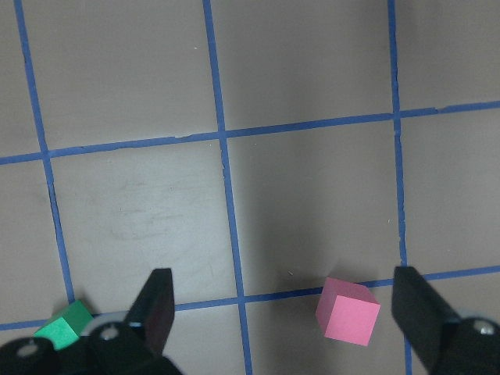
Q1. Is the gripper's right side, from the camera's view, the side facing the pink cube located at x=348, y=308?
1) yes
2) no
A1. 1

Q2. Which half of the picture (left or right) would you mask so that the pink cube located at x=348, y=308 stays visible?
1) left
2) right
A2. 1

